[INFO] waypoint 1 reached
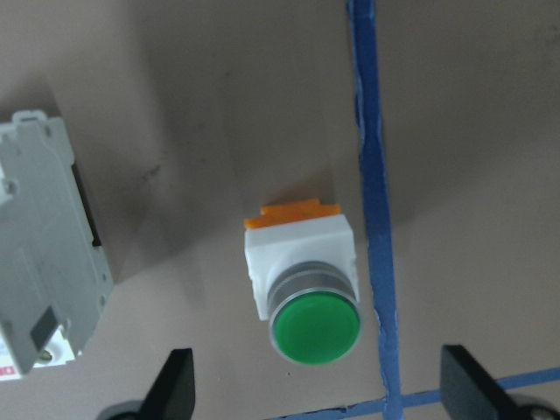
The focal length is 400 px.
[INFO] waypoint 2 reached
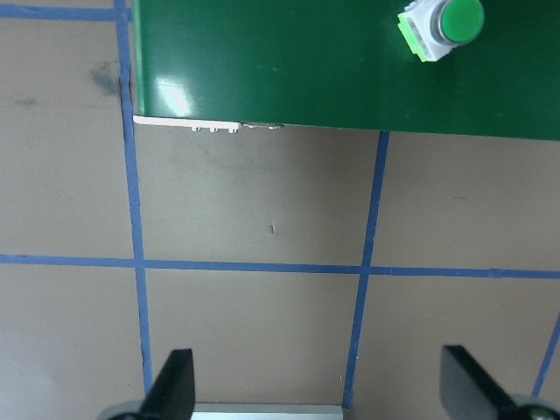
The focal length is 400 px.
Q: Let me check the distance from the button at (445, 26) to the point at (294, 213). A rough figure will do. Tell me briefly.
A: About 220 millimeters apart.
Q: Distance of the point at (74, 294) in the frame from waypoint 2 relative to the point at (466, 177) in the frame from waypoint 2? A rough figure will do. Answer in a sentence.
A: My estimate is 429 millimeters.
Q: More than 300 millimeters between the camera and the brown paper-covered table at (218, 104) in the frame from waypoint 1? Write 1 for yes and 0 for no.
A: 0
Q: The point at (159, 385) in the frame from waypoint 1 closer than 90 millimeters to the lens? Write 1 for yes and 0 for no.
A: 0
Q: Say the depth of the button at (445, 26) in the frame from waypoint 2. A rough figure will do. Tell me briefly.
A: Close to 251 millimeters.
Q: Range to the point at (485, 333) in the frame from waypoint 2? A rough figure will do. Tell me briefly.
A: Close to 473 millimeters.
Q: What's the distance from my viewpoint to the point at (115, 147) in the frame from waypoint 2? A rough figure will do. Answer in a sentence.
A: That's 383 millimeters.
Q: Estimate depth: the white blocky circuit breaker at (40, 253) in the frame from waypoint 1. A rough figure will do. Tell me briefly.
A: Estimated at 123 millimeters.
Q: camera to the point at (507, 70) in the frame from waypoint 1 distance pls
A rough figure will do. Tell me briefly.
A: 150 millimeters, roughly.
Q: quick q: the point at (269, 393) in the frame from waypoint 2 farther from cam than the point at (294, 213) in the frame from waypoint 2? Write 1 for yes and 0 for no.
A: 1
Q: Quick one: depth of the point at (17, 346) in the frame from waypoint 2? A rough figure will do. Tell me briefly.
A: Roughly 456 millimeters.
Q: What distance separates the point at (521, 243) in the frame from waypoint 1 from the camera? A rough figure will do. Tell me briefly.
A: About 180 millimeters.
